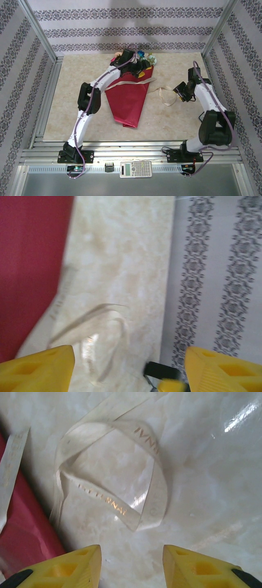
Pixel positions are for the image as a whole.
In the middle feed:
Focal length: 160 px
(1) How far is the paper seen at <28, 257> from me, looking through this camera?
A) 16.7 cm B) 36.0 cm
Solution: A)
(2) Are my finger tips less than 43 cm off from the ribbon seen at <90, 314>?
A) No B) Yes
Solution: B)
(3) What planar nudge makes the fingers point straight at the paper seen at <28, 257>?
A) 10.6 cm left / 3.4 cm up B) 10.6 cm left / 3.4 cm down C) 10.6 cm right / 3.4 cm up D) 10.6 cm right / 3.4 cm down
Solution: A)
